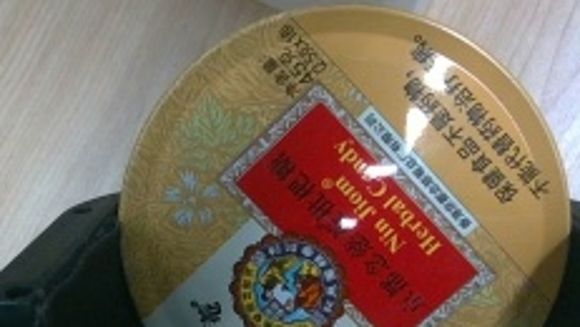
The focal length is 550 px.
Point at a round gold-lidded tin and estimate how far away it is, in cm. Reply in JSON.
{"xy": [345, 202], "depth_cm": 8.0}
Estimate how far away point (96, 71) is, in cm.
21.0
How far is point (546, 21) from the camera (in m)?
0.194
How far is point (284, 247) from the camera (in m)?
0.082
